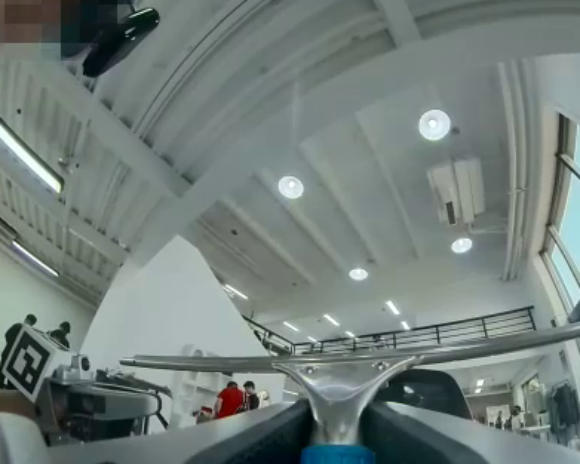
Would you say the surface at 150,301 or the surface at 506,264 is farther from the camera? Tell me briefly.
The surface at 506,264 lies farther out.
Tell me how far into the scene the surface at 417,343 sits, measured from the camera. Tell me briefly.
449 cm or so.
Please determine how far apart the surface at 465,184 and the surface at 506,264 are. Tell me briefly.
240 cm
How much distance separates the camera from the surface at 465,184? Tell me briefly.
Maybe 354 cm.
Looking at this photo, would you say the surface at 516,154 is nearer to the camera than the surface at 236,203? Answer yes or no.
yes
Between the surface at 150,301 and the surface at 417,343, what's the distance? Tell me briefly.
I get 573 cm.
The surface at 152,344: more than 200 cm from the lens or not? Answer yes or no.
yes
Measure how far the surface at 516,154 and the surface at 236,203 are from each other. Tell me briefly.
About 556 cm apart.
